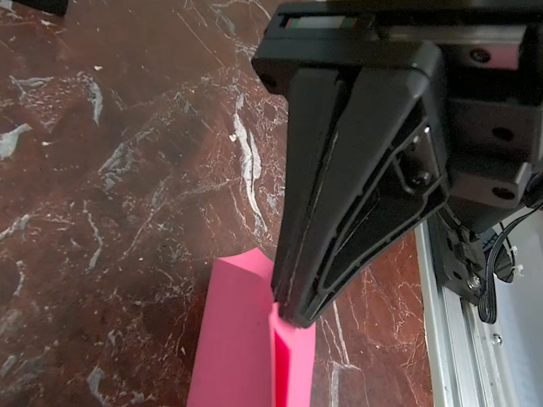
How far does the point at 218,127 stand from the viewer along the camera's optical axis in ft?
0.986

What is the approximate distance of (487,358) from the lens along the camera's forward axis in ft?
1.090

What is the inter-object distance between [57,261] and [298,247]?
0.120 meters

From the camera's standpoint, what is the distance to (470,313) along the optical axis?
0.359m

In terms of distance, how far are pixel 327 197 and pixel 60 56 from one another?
21.1 cm

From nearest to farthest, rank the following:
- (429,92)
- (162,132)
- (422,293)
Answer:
(429,92)
(162,132)
(422,293)

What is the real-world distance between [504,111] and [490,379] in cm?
27.2

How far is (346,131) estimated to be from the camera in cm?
12.9

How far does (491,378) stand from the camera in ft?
1.052

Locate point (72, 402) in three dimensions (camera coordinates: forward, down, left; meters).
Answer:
(0.151, 0.076, 0.081)

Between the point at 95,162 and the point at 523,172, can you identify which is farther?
the point at 95,162

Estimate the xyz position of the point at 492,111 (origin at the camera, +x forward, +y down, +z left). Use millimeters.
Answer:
(132, -27, -71)

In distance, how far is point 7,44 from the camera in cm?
23.2

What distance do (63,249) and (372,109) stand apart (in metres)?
0.151

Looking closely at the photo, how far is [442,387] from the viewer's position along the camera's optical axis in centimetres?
28.4

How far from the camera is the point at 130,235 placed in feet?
0.685

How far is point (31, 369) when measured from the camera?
15.0 cm

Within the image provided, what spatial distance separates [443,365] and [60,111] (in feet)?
1.023

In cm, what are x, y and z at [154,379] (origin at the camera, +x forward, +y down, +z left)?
(17.4, 7.7, 5.5)

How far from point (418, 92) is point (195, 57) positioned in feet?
0.825

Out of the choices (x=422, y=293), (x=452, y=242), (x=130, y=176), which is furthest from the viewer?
(x=452, y=242)

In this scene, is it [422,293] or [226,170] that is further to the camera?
[422,293]
